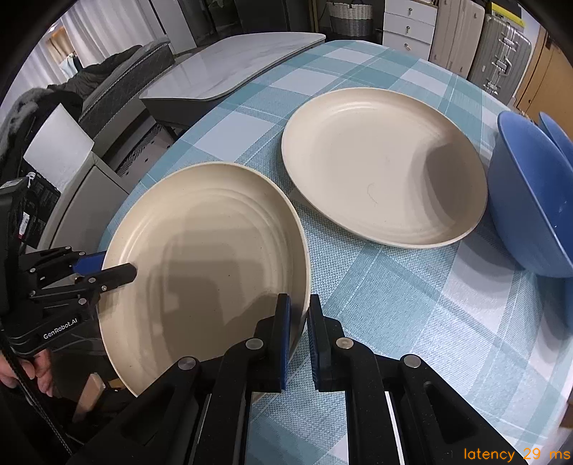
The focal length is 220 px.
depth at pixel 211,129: 23.7 centimetres.
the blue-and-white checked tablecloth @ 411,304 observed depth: 14.5 centimetres.
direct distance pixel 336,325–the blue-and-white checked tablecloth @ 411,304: 8.6 centimetres.
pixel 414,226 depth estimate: 16.2 centimetres.
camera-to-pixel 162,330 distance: 14.9 centimetres.
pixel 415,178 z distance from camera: 17.7 centimetres.
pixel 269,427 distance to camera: 12.5 centimetres.
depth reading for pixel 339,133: 20.0 centimetres.
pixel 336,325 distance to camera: 9.4 centimetres.
